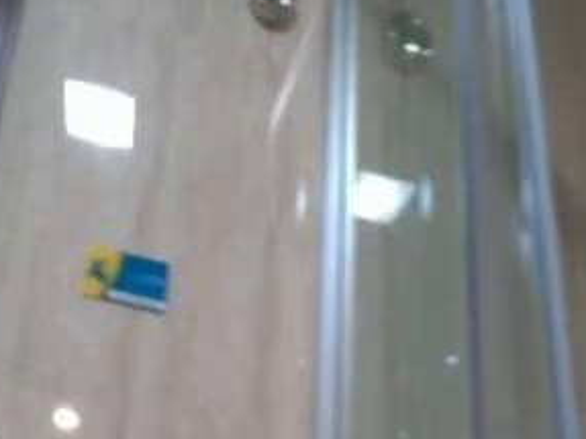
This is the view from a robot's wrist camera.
Is it point (507, 380) or point (133, 25) that's farther from the camera?
Answer:
Ranking point (507, 380) and point (133, 25) by depth, the farther comes out as point (133, 25).
Length of the straight line joining point (566, 66) and point (337, 215)?
Answer:
Going straight from point (566, 66) to point (337, 215) covers 0.61 m.
So how far away from us is point (566, 66) in this picture?
Answer:
The camera is separated from point (566, 66) by 1.46 m.
